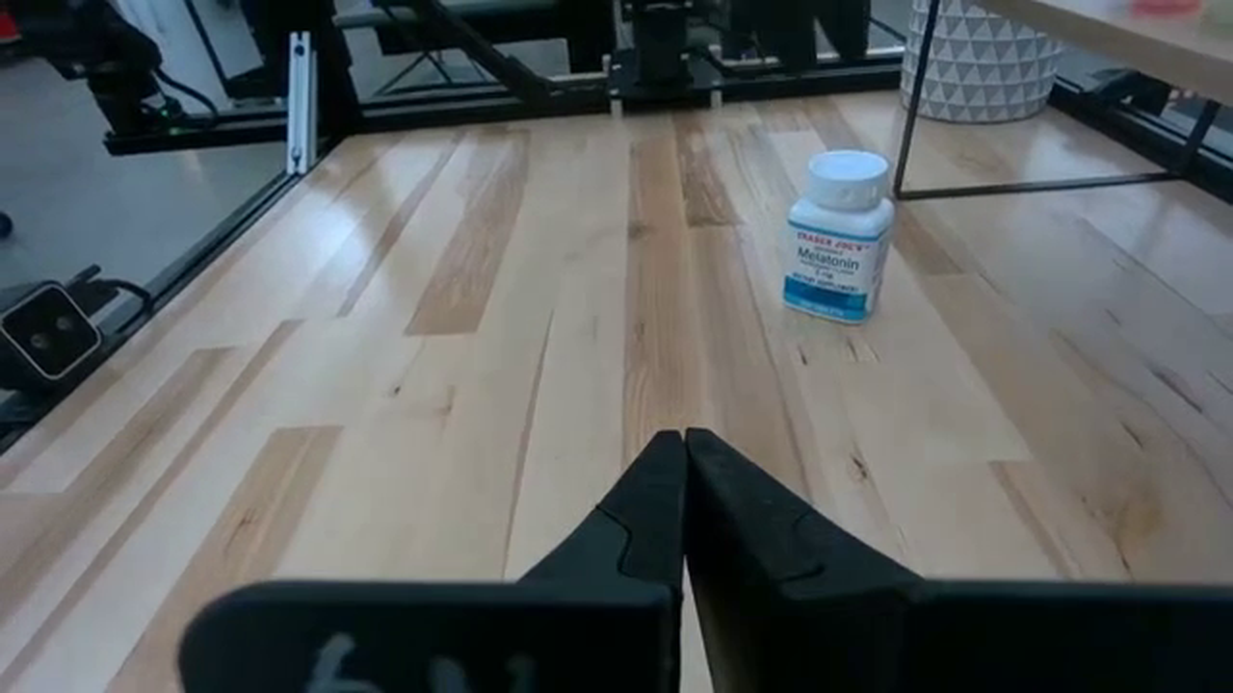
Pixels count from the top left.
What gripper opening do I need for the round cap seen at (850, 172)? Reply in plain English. 0.036 m or so.
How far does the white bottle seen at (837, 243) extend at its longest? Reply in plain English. My estimate is 0.088 m.
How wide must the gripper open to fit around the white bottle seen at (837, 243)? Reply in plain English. Somewhere near 0.051 m.
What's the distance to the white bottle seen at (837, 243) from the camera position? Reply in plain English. Roughly 0.320 m from the viewpoint.
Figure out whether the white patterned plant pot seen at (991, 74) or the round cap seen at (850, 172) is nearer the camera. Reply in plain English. The round cap is in front.
